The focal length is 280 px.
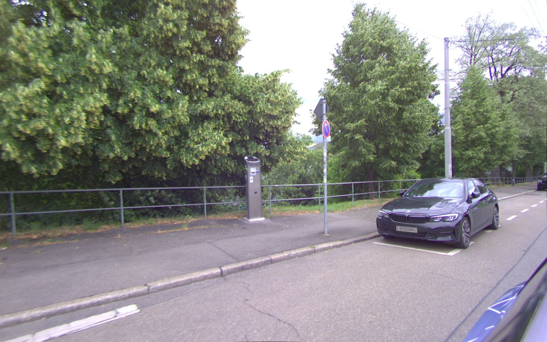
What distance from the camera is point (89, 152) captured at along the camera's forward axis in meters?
6.24

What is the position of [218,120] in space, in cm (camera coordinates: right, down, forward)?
(-140, -123, 771)

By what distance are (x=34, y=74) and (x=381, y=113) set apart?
1062cm

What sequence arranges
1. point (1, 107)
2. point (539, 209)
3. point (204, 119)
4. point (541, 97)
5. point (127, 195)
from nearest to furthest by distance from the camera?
1. point (1, 107)
2. point (204, 119)
3. point (127, 195)
4. point (539, 209)
5. point (541, 97)

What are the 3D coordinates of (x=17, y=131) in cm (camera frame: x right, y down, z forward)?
(-430, -59, 482)

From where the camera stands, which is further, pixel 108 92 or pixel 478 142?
pixel 478 142

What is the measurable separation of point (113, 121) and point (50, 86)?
1.33 m

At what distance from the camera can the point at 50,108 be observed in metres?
5.14

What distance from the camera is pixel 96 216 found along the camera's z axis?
780cm

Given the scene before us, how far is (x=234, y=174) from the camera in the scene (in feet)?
29.5

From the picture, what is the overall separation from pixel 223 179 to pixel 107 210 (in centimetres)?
327

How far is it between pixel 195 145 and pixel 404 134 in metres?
9.10

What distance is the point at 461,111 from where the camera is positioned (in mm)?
22994

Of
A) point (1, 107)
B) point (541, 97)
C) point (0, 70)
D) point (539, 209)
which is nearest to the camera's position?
point (1, 107)

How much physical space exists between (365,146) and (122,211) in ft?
29.6

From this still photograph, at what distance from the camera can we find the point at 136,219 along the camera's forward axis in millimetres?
7516

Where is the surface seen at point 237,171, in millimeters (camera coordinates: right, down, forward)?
(-950, 110, 8324)

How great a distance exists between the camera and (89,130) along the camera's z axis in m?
6.46

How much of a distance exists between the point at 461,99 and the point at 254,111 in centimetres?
2251

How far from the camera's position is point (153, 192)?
8.87 m

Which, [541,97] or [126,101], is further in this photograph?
[541,97]

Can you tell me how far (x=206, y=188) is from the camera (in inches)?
322

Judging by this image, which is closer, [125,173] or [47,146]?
[47,146]
